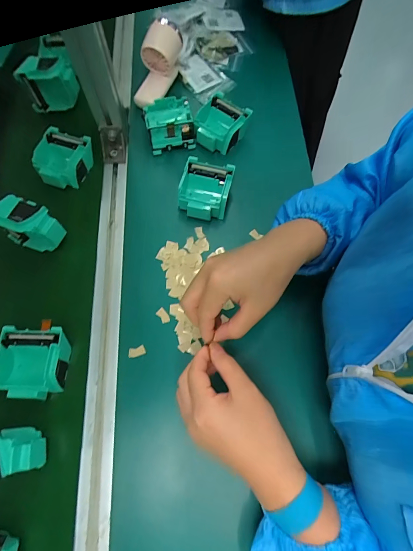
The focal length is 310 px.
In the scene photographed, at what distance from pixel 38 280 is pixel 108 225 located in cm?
12.4

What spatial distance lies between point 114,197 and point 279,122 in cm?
27.7

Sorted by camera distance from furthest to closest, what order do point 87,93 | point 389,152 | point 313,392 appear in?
1. point 87,93
2. point 313,392
3. point 389,152

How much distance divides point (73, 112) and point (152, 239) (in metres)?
0.282

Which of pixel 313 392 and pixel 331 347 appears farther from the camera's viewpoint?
pixel 313 392

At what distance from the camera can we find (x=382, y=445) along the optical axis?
0.235m

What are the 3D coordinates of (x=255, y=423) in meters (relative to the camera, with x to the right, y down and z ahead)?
(0.043, 0.129, 0.271)

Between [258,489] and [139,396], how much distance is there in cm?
19.0

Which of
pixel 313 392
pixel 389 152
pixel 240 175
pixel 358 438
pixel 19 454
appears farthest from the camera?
pixel 240 175

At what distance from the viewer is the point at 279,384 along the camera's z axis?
0.399m

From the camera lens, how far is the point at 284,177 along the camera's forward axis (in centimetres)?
59.4

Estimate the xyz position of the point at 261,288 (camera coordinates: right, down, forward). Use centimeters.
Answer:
(5.2, 1.2, 29.6)

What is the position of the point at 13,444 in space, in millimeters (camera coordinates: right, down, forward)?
(-190, 167, 306)

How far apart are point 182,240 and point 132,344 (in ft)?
0.532

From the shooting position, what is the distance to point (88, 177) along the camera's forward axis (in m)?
0.492

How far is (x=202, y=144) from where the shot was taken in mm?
493

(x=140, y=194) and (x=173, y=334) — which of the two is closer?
(x=173, y=334)

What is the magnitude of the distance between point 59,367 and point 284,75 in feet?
1.479

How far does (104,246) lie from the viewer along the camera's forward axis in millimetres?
452

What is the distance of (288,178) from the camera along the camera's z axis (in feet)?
1.957

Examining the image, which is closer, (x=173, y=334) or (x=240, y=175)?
(x=173, y=334)

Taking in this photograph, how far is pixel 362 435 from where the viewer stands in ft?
0.836

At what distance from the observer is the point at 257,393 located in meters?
0.286
